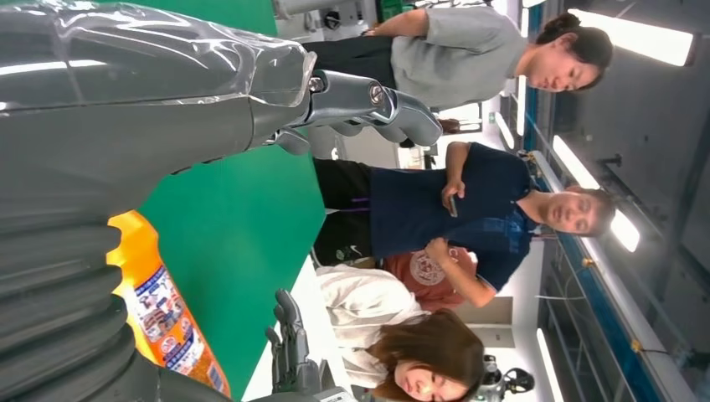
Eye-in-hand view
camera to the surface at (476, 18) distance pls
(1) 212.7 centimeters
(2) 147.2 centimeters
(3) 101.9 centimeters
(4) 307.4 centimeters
(3) 101.9 centimeters

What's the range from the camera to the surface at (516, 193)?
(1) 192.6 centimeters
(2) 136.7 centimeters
(2) 136.7 centimeters

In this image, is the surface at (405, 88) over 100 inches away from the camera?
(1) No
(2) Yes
(1) No

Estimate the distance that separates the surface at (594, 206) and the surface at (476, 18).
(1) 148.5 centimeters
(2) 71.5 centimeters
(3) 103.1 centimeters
(2) 71.5 centimeters

